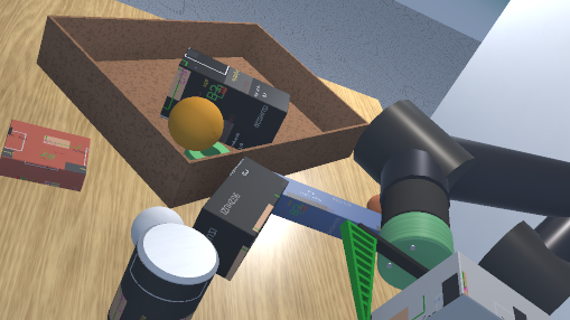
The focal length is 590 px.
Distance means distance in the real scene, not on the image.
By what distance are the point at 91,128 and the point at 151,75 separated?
190 millimetres

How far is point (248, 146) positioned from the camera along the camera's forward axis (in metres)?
0.91

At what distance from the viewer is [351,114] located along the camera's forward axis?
103.0 cm

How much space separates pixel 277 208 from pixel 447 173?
328mm

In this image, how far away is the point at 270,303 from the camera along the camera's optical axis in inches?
27.23

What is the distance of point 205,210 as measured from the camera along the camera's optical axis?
0.66 m

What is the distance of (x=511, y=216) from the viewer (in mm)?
1030

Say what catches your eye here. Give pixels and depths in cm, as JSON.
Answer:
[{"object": "box", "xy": [239, 213], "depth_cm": 67.6}, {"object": "can", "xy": [161, 286], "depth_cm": 52.1}]

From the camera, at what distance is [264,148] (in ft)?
2.67

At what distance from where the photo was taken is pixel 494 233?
1059 mm

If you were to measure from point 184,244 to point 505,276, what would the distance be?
0.34 metres

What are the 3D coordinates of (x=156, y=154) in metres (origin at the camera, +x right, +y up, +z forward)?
(-0.155, 0.005, 0.748)

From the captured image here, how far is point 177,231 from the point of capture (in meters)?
0.56

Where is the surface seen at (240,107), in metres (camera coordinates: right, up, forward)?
(-0.063, 0.074, 0.874)

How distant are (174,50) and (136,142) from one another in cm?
30.9
